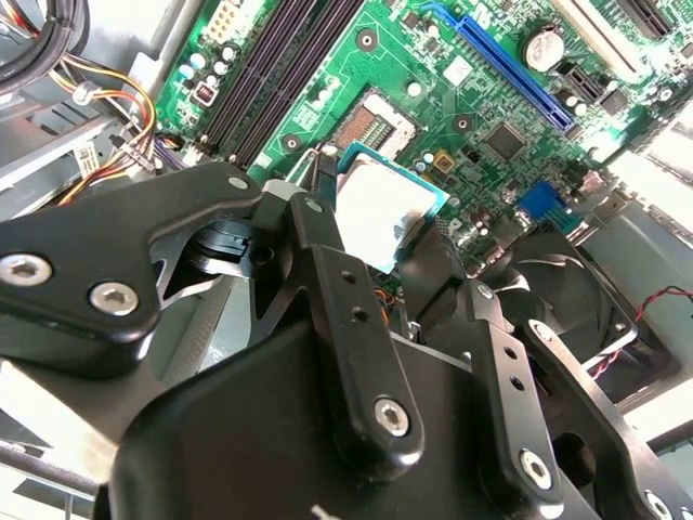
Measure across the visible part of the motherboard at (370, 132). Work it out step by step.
Actual span ≈ 29.6 cm
Endpoints: (162, 132), (642, 132)
Span in the image = 642 - 162 = 480 px
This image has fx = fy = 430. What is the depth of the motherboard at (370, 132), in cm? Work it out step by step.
Depth = focal length · actual span / span in the image = 430 · 29.6 / 480 = 26.5 cm
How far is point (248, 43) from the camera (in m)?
0.240
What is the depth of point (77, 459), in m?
0.062
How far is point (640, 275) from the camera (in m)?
0.206
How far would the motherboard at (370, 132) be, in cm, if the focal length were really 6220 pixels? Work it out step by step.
Depth = focal length · actual span / span in the image = 6220 · 29.6 / 480 = 383.6 cm
